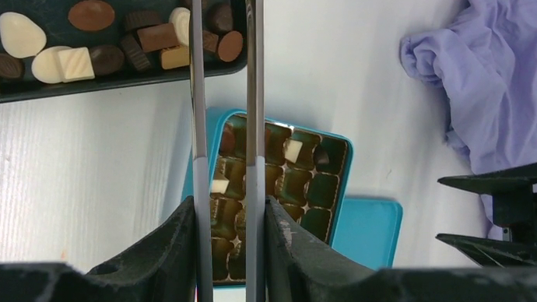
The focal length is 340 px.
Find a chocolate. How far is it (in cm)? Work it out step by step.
Pixel: (93, 12)
Edges: (68, 15), (114, 15)
Size in the image = 114 − 68 = 46 px
Actual size ≈ 3.7 cm
Depth = focal length × actual size ÷ size in the image = 340 × 3.7 ÷ 46 = 27.3 cm
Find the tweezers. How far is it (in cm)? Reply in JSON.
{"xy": [253, 275], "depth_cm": 11.8}
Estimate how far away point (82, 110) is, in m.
0.309
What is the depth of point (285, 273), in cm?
6.9
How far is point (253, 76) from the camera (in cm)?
13.0
